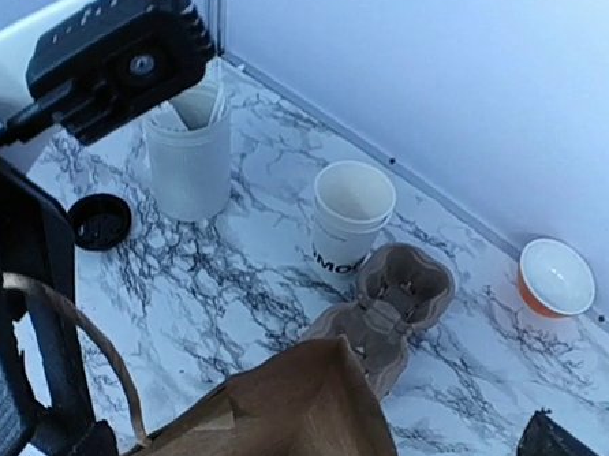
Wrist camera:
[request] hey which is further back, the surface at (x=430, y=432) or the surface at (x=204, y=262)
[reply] surface at (x=204, y=262)
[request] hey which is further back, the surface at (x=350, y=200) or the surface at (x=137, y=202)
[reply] surface at (x=137, y=202)
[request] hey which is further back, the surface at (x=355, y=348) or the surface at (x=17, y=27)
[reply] surface at (x=355, y=348)
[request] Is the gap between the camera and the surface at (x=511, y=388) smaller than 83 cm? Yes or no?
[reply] Yes.
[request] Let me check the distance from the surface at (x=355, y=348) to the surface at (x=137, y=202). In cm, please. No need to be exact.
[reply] 35
